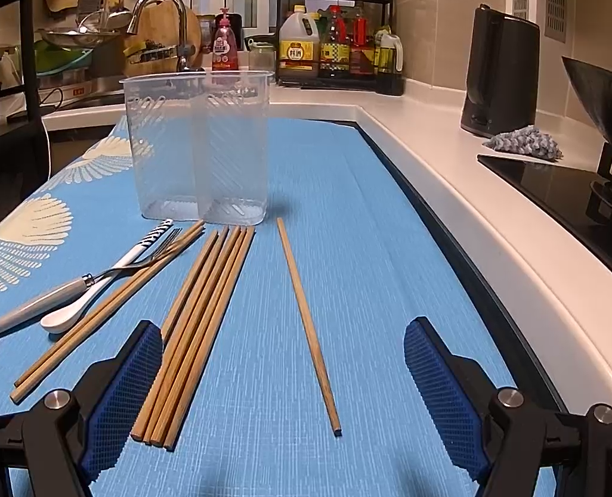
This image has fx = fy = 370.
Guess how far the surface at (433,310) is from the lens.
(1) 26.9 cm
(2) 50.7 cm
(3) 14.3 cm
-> 1
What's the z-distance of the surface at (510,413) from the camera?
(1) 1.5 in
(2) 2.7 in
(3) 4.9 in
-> 2
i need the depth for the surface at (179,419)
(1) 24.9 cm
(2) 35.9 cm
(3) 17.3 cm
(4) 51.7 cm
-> 3
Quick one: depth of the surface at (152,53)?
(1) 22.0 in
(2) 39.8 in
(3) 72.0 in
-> 2
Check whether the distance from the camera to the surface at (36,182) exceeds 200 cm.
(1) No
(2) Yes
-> 1
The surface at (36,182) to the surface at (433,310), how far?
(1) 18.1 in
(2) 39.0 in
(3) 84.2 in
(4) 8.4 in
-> 2
